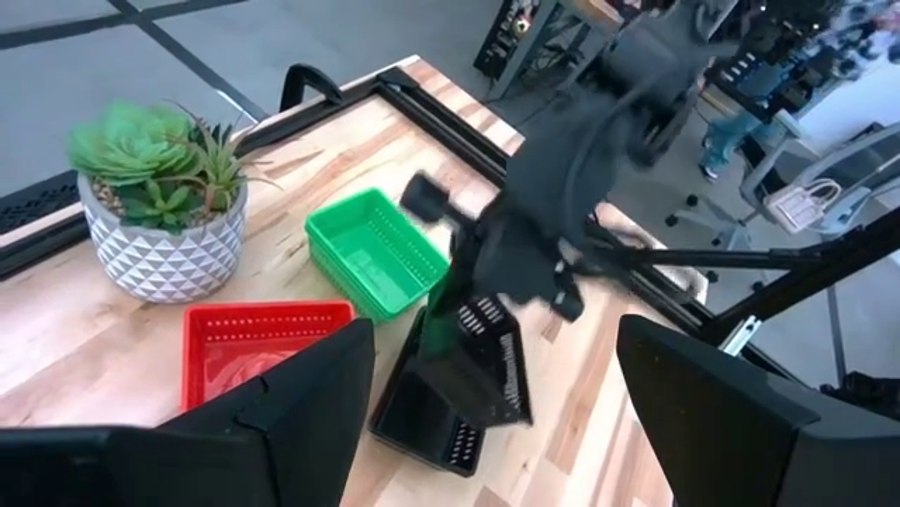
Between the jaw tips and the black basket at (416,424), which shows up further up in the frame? the jaw tips
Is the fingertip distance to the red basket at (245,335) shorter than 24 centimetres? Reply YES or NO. NO
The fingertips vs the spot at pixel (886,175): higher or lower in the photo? lower
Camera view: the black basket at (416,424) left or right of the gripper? left
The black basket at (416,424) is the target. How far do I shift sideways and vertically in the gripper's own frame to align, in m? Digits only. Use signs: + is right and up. [-0.05, -0.28]
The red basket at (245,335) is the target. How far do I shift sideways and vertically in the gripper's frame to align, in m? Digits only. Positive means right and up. [-0.22, -0.18]
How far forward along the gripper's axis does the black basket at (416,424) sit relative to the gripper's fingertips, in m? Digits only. 0.30
